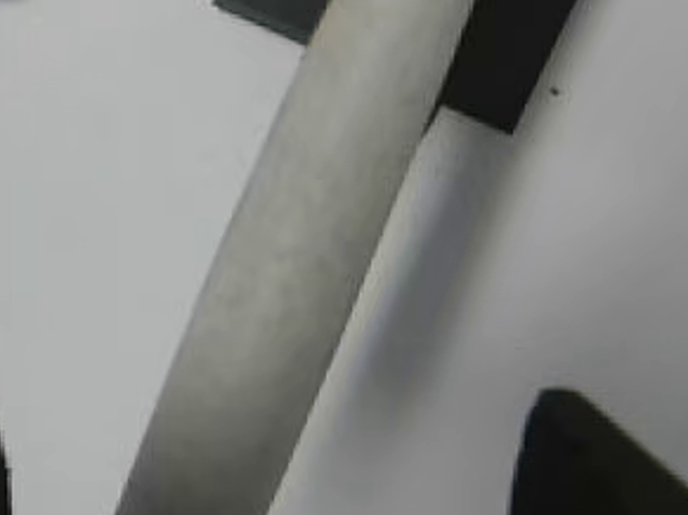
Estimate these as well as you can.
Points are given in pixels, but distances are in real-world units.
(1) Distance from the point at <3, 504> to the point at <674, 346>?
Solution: From the point at <674, 346> to the point at <3, 504> it is 212 mm.
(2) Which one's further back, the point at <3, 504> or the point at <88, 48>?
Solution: In this photo, of the point at <3, 504> and the point at <88, 48>, the more distant one is the point at <88, 48>.
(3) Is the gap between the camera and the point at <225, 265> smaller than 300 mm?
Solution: Yes.
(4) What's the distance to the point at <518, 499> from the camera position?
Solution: The point at <518, 499> has a depth from the camera of 118 mm.
